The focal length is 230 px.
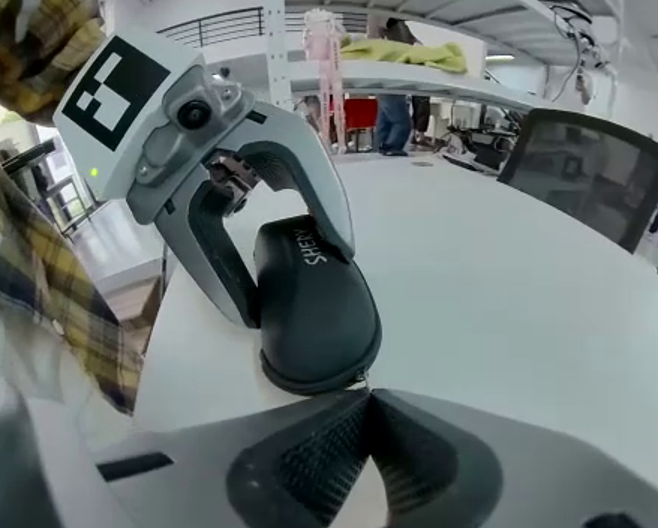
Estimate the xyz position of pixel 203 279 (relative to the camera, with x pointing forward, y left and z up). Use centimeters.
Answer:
(13.5, 7.8, -0.9)

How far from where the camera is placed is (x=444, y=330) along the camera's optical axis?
0.507 feet

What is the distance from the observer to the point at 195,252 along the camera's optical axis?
0.427 feet

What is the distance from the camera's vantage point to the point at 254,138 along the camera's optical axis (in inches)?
5.06

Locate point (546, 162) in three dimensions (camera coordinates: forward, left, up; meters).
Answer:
(0.470, -0.643, 0.329)

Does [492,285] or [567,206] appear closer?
[492,285]

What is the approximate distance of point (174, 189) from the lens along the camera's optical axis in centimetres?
12.4

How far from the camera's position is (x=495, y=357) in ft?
0.42

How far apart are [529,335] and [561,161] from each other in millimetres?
693

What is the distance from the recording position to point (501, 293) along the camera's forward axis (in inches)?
6.77

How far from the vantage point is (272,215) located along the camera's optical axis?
0.36 meters

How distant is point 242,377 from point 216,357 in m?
0.03

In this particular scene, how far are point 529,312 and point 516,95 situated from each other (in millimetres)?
1017

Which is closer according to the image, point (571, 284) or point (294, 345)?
point (294, 345)

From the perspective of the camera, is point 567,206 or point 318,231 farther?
point 567,206

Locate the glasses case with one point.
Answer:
[317,300]

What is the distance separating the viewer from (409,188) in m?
0.40

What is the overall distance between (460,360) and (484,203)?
1.029 feet
